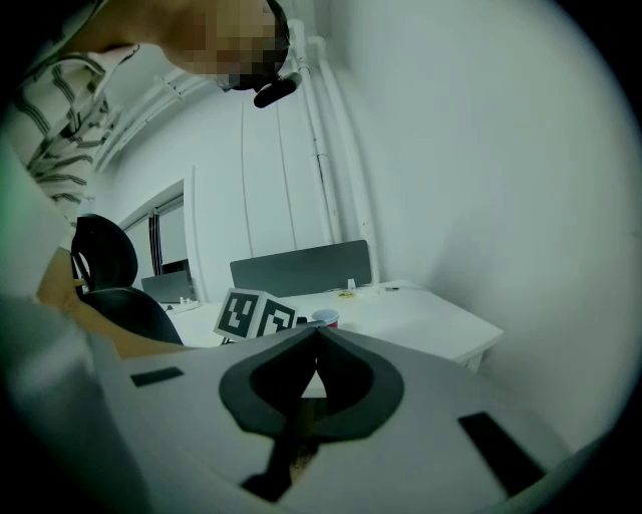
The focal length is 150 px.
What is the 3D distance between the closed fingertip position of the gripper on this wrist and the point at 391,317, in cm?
42.5

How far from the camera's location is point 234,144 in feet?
2.938

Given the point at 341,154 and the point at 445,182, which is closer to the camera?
the point at 445,182

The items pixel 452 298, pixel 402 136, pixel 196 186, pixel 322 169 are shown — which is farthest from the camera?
pixel 196 186

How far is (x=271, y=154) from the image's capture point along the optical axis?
2.904 feet

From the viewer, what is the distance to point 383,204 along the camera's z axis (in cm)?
86.1

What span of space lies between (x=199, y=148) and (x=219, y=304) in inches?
50.73

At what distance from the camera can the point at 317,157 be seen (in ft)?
2.646

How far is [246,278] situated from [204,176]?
2.932ft

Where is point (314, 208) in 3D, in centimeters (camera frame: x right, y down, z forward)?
(-3.3, -29.7, 89.8)

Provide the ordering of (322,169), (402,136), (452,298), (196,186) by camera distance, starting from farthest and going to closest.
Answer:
(196,186)
(322,169)
(402,136)
(452,298)

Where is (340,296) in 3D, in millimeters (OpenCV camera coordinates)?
(98, 187, 703)

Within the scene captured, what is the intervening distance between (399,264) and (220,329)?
0.947 metres

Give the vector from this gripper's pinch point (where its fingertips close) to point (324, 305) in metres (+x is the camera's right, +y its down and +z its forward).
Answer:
(0.027, 0.154, 0.526)

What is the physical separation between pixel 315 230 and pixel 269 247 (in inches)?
12.35

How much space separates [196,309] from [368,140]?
62.95 inches

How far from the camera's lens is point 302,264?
798 mm

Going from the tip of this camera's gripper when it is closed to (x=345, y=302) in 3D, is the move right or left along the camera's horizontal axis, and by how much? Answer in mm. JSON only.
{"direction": "right", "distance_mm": 117}

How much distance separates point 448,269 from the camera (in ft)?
1.669

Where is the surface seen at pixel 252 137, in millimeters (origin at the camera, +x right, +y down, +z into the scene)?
(-490, -873, 882)

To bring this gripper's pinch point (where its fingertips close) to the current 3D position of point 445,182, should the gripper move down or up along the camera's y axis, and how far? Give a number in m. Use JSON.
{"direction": "up", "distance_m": 0.331}

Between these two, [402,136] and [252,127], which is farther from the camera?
[252,127]

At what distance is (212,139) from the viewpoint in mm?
903

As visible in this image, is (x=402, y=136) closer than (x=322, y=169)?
Yes

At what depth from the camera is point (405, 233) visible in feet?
2.809

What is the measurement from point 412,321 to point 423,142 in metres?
0.698

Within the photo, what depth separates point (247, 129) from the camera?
2.884 feet
